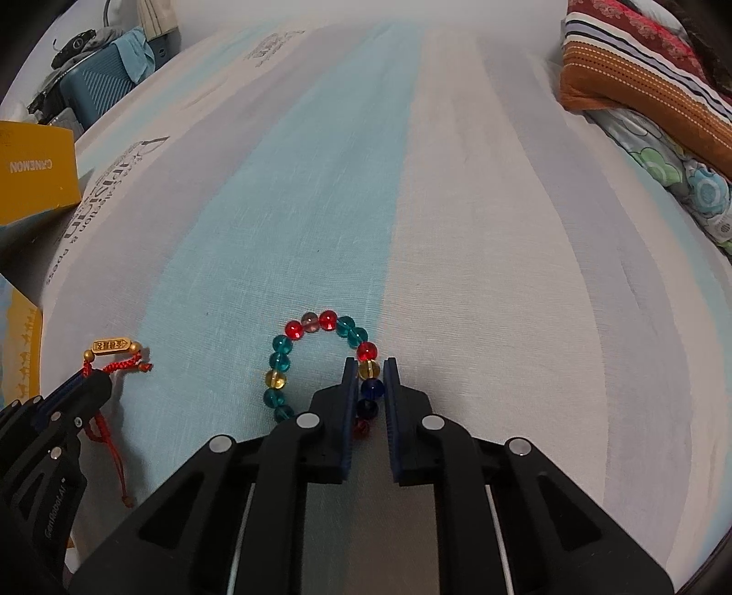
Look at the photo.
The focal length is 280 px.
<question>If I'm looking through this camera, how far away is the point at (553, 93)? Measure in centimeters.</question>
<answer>Around 43.3 centimeters.</answer>
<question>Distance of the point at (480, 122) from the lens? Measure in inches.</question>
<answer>Roughly 11.6 inches.</answer>
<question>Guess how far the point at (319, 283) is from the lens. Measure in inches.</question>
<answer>About 6.3 inches.</answer>
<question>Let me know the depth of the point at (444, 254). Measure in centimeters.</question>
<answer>The camera is 17.6 centimeters from the point at (444, 254).</answer>
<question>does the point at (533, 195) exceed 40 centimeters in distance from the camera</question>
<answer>Nope</answer>
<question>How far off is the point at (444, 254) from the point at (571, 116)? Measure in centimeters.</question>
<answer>I get 56.2 centimeters.</answer>
